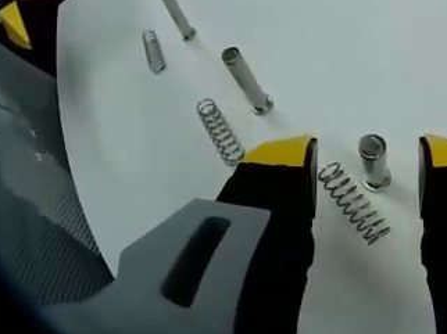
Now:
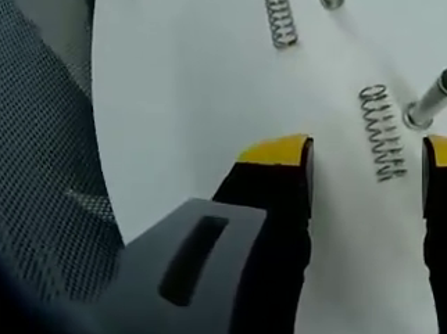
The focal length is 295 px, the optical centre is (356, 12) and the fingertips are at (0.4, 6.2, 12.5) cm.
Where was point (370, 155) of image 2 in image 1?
[350, 225]
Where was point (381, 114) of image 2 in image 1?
[344, 188]
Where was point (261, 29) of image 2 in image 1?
[212, 154]
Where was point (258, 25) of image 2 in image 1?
[208, 151]
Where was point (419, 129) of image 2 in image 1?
[382, 189]
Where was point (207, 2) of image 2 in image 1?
[160, 144]
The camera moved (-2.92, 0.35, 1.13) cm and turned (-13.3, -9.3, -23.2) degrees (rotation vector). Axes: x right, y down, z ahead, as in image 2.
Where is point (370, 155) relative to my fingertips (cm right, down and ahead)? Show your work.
Match in image 1: (350, 225)
Lens distortion: too large to triangulate
Depth by eye ≈ 14.1 cm
Right of the camera ≈ 0.7 cm
Down from the camera ≈ 7.5 cm
Offset = (right, down, depth) − fingertips = (0.7, 7.5, 14.1) − (0.4, 6.2, 12.5) = (0.3, 1.3, 1.6) cm
Would closing now pinch that exact spot? no
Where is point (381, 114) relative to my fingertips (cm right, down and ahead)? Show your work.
Match in image 1: (344, 188)
Lens distortion: too large to triangulate
Depth by eye ≈ 15.4 cm
Right of the camera ≈ 1.3 cm
Down from the camera ≈ 5.6 cm
Offset = (right, down, depth) − fingertips = (1.3, 5.6, 15.4) − (0.4, 6.2, 12.5) = (0.9, -0.6, 2.9) cm
Would closing now pinch that exact spot? no
